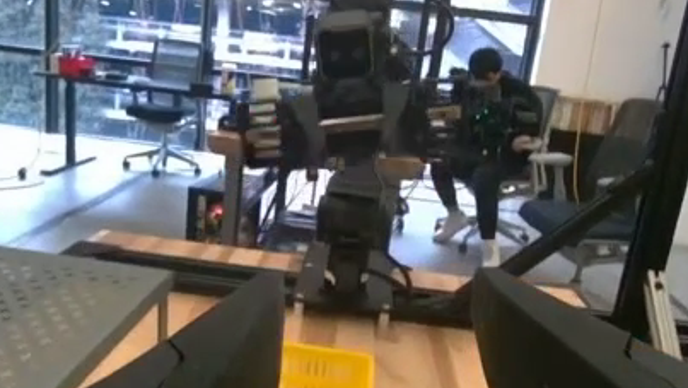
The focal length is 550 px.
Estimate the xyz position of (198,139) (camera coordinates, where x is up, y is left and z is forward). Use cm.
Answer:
(43.3, 115.2, 436.7)

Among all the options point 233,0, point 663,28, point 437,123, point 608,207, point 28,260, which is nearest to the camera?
point 28,260

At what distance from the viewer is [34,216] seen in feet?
10.82

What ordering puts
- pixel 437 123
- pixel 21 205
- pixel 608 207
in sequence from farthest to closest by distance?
1. pixel 21 205
2. pixel 608 207
3. pixel 437 123

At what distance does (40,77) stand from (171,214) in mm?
1838

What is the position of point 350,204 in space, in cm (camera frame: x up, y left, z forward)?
(-1.2, -0.8, 67.0)

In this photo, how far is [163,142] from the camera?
14.430 feet

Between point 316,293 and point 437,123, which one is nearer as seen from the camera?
point 437,123

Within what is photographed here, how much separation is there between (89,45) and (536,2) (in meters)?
3.42

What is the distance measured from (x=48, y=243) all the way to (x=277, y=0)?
2.38 m

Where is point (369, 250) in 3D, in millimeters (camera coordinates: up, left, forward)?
(-72, -32, 705)

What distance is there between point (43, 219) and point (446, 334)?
126.09 inches

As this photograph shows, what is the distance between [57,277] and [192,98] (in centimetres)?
392.2

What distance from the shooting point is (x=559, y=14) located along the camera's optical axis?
12.412 feet

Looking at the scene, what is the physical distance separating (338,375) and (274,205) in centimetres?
259.9

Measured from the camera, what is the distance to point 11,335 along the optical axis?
0.28 metres

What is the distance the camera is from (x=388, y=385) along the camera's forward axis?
557 mm

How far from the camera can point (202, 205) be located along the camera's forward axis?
2.70m

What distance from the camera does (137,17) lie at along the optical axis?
424.9 cm

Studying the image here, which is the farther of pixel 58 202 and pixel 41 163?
pixel 41 163

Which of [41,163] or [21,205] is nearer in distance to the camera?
[21,205]

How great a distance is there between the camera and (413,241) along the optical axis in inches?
134.00

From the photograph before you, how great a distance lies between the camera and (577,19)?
12.380 feet
